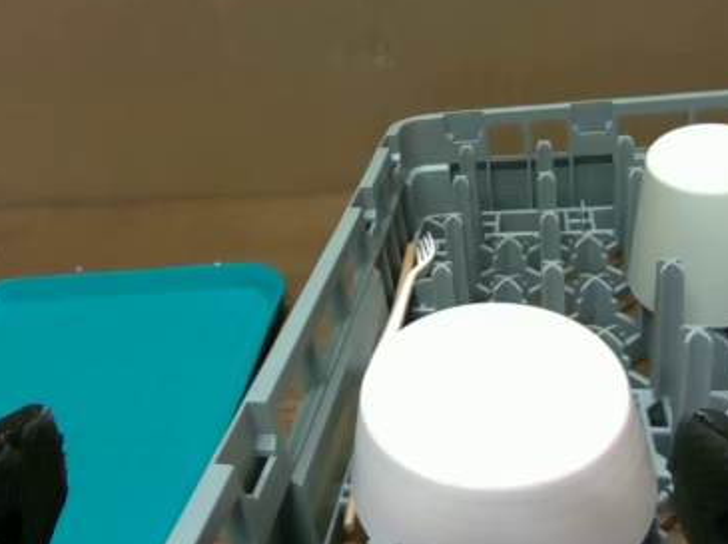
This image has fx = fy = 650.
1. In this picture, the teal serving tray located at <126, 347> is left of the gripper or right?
left
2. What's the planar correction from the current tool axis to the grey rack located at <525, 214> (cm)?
Aligning the claw with the grey rack located at <525, 214> in the tool frame takes 12.0 centimetres to the right and 14.4 centimetres down.
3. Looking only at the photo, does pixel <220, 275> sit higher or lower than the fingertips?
Pixel <220, 275> is higher in the photo.
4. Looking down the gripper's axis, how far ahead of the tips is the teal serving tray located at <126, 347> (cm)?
Roughly 30.6 centimetres ahead of the tips.
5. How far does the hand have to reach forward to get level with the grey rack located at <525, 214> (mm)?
Around 383 millimetres to go.
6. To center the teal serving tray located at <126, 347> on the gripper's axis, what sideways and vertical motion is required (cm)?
You'd move 17.5 centimetres to the left and 21.5 centimetres down.
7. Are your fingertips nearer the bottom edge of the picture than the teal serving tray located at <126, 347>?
Yes.
